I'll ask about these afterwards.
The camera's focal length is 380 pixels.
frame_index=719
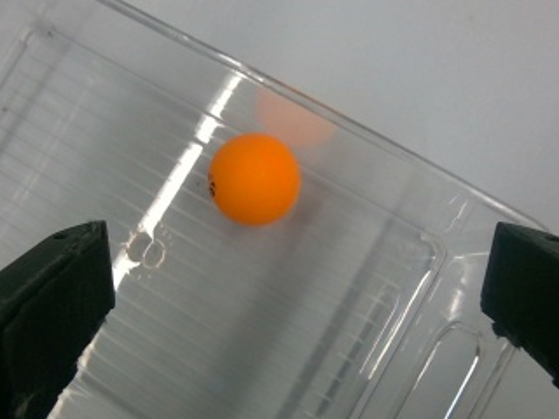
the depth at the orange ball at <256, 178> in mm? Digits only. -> 154
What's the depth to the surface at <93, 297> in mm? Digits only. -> 76
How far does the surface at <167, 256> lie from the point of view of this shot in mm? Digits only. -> 191
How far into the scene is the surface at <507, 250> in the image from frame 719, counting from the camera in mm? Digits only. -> 85
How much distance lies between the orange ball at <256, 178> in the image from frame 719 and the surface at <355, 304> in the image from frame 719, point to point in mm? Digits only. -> 80
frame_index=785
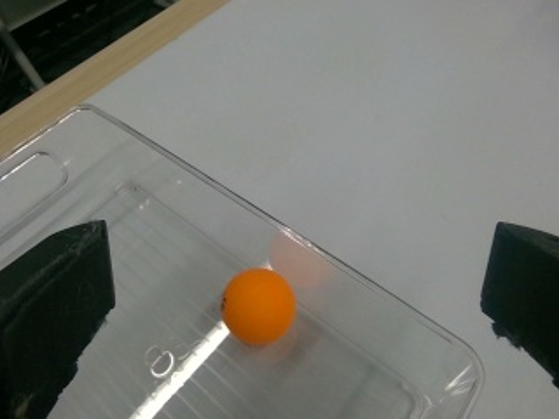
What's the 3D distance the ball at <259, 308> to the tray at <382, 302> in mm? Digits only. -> 63
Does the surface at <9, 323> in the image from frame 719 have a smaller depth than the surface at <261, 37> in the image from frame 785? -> Yes
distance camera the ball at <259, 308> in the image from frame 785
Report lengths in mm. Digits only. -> 191
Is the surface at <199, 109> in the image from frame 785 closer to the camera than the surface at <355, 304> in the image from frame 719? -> No
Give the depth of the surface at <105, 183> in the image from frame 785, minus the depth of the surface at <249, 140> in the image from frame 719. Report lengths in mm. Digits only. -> 144
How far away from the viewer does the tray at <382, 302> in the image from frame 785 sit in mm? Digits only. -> 157
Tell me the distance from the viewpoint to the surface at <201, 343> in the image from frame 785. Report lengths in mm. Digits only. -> 220
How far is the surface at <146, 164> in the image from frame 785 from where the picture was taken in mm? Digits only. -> 314
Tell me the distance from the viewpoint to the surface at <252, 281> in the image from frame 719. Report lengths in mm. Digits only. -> 188
